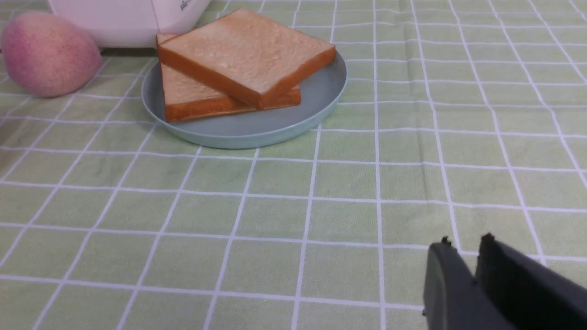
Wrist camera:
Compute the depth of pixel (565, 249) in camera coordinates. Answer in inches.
approx. 10in
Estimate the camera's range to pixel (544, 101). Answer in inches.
approx. 14in
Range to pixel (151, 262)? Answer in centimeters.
approx. 26cm
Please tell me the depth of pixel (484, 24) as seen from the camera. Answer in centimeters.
approx. 48cm
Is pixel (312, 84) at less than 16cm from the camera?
nope
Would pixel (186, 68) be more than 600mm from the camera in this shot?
nope
